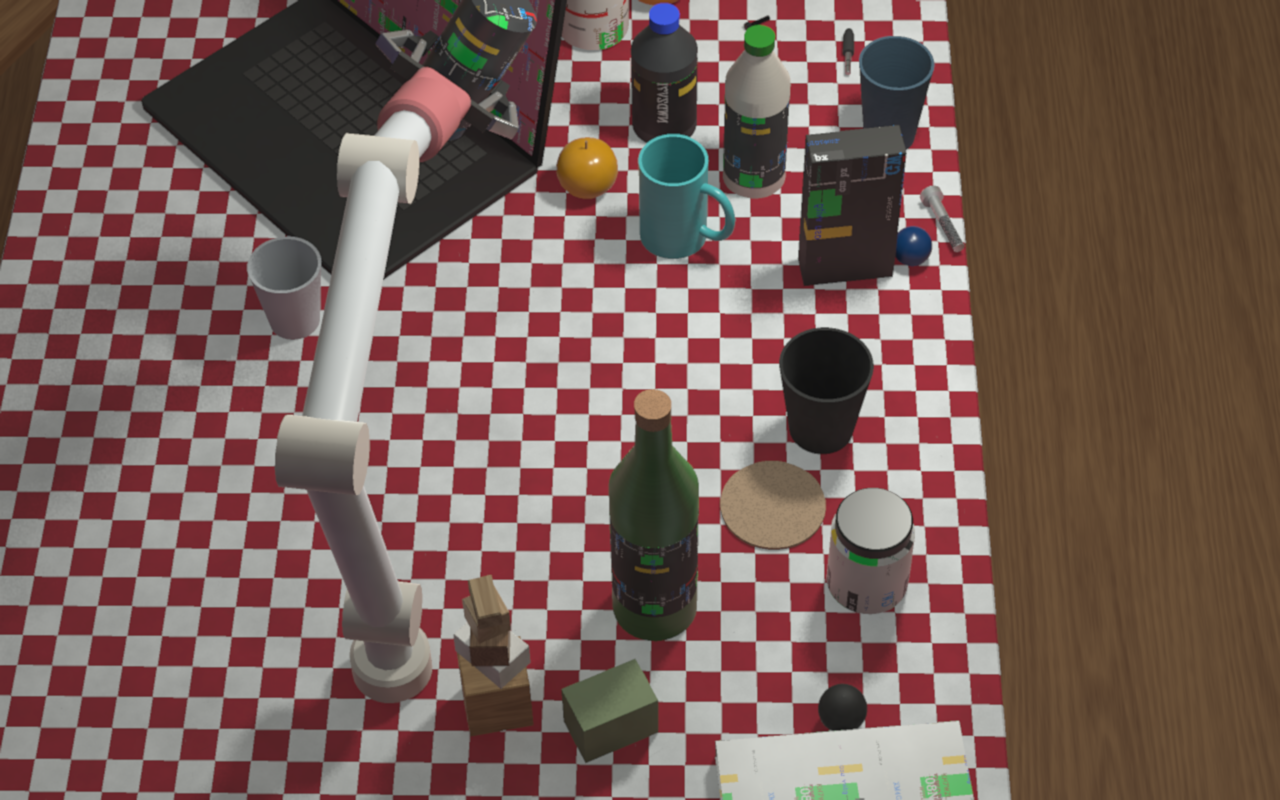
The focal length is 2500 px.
nearer the camera? the block at 610,710 or the bottle at 756,118 -> The block.
nearer the camera? the ball at 913,246 or the spot at pixel 1006,692 -> The ball at 913,246.
nearer the camera? the spot at pixel 115,733 or the spot at pixel 1008,486 -> The spot at pixel 115,733.
depth from camera for the spot at pixel 640,38
A rough figure will do. -> ~8 feet.
